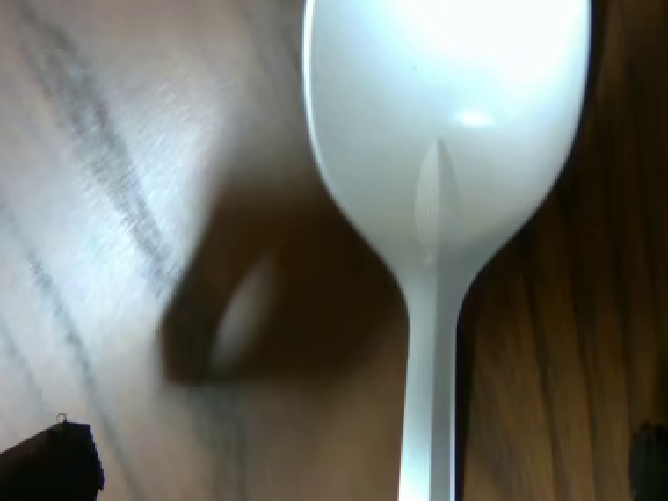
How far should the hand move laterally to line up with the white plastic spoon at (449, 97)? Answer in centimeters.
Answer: 1.4 centimeters right
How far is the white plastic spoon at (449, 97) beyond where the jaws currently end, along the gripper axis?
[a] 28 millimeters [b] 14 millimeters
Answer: [b] 14 millimeters
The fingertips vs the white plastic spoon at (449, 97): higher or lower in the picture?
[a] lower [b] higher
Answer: [a] lower
